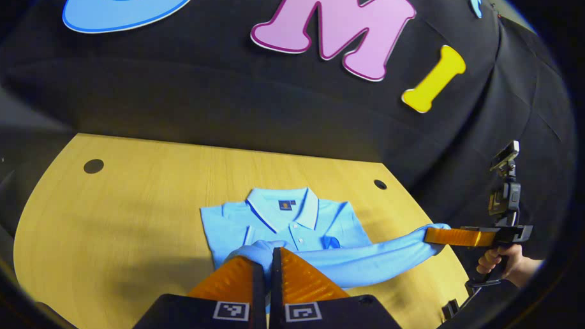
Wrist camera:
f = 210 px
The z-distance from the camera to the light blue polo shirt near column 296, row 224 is 16.0 inches.
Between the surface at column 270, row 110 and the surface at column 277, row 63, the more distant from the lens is the surface at column 270, row 110.
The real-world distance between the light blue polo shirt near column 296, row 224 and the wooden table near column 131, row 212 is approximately 13.3 inches.
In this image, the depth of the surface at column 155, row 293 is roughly 7.5 inches.
